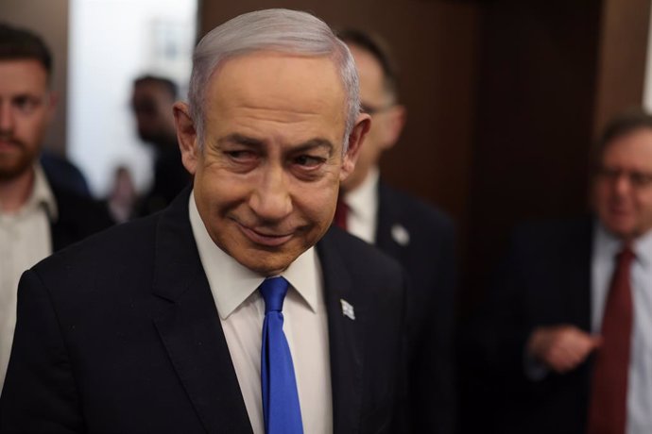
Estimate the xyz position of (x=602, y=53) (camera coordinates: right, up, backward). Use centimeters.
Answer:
(99, 59, -268)

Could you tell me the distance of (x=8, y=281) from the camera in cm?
179

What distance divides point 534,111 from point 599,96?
0.35m

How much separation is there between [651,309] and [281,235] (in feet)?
4.93

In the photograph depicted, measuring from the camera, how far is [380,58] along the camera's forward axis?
2287 millimetres

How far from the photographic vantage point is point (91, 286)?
1254 millimetres

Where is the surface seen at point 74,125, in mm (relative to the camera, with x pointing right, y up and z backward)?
(-1362, 493, -4051)

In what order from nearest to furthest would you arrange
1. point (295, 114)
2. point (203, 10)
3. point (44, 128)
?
point (295, 114)
point (44, 128)
point (203, 10)

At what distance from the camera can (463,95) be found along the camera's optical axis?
10.7 ft

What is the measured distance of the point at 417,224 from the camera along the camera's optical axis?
2365 mm

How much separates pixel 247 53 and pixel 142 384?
562mm

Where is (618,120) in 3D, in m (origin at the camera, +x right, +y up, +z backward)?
(0.93, 0.31, -2.39)

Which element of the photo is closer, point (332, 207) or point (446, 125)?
point (332, 207)

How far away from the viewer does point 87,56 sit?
4047 mm

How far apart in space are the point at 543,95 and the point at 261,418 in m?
2.10

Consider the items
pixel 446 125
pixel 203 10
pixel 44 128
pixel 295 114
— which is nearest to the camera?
pixel 295 114

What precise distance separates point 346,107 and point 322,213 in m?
0.18

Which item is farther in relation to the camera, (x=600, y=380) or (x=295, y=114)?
(x=600, y=380)

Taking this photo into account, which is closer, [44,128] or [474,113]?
[44,128]

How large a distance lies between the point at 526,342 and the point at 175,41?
9.04ft

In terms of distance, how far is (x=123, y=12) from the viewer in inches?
166

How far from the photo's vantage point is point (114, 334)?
124cm

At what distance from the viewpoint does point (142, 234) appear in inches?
53.3
